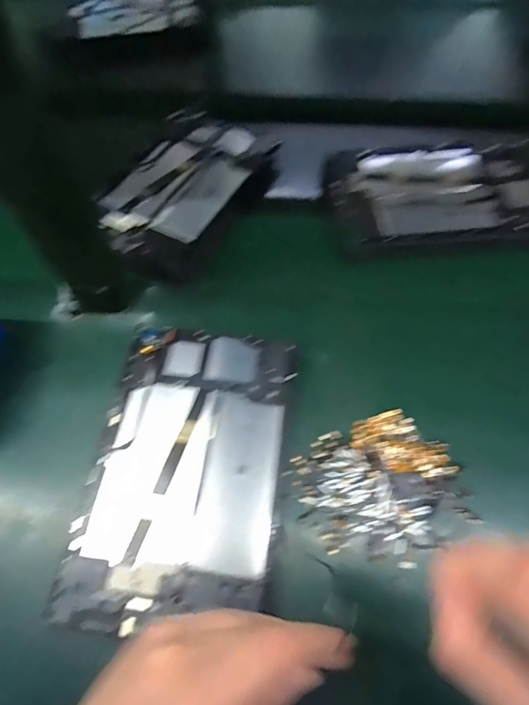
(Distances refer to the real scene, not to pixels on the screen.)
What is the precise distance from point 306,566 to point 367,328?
280 mm

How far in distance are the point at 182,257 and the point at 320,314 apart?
173 mm

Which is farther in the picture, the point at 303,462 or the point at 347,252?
the point at 347,252

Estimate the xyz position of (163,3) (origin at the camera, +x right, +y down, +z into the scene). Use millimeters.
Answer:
(-173, -595, 680)

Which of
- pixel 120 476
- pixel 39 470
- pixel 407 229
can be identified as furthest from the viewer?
pixel 407 229

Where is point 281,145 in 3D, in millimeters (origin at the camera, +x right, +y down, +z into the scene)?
(22, -264, 511)

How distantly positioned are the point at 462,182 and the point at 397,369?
230 mm

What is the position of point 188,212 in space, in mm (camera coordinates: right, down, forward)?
(-86, -160, 454)

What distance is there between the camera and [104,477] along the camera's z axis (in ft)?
1.063

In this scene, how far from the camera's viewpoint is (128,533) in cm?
30.0

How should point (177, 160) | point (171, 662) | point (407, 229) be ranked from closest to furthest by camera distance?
point (171, 662)
point (407, 229)
point (177, 160)

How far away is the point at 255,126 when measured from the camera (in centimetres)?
52.7

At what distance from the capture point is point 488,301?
442mm

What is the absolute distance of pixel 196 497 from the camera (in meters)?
0.311

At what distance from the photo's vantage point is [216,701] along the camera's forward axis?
0.151 m

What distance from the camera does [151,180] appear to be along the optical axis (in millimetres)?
480

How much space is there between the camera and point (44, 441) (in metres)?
0.393

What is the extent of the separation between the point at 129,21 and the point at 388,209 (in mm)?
563

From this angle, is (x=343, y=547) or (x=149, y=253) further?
(x=149, y=253)

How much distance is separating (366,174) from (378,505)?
36.9 centimetres

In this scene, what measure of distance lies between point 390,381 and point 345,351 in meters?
0.065

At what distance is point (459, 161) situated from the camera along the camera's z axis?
0.475 metres

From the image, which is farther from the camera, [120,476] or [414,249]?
[414,249]
